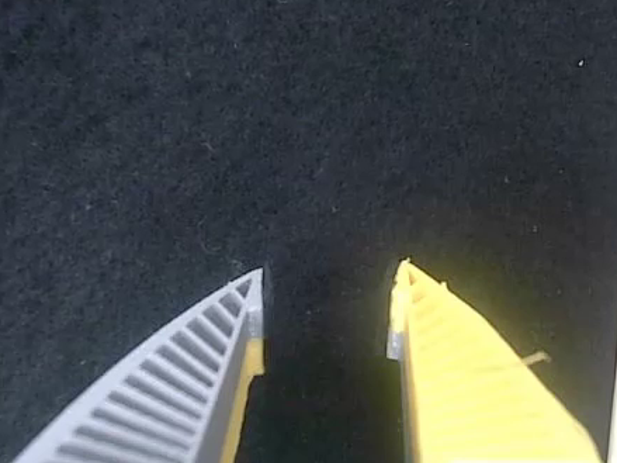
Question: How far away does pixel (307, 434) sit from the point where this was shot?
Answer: About 15.0 cm.

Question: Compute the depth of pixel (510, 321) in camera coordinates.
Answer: About 15.8 cm.

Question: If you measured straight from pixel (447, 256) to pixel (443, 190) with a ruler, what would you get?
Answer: About 1.7 cm.

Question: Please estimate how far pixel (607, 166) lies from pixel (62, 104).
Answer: About 13.7 cm.

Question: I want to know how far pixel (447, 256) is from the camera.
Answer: About 15.8 cm.

